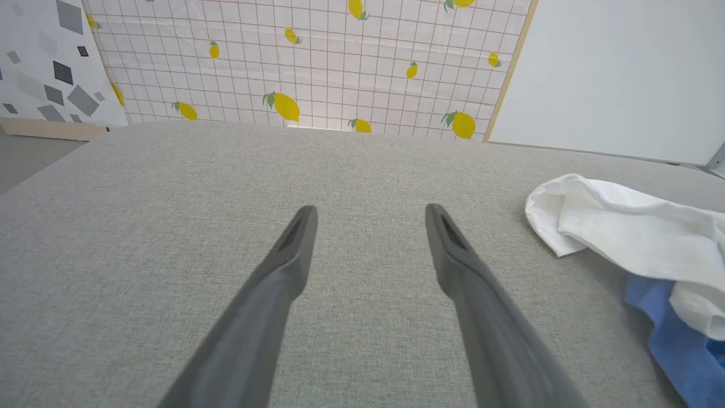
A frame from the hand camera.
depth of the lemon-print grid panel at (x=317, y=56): 82 cm
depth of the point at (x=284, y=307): 7 cm
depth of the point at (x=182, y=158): 32 cm
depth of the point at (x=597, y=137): 111 cm
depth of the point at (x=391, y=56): 81 cm
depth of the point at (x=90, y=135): 99 cm
